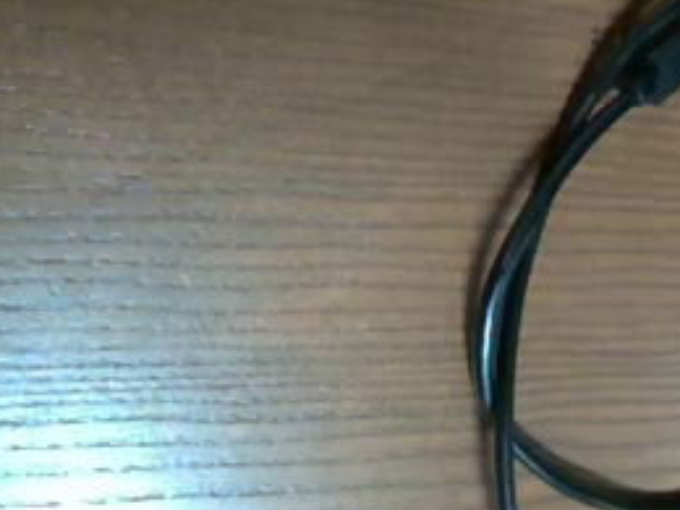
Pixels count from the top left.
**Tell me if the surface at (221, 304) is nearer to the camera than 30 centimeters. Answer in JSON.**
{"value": true}

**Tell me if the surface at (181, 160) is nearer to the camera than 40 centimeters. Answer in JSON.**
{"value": true}

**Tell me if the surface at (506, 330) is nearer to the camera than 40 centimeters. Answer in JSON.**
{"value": true}

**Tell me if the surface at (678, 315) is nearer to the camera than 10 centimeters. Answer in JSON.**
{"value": false}

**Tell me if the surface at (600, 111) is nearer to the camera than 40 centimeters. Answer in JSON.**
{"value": true}

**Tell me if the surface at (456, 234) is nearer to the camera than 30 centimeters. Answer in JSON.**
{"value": true}

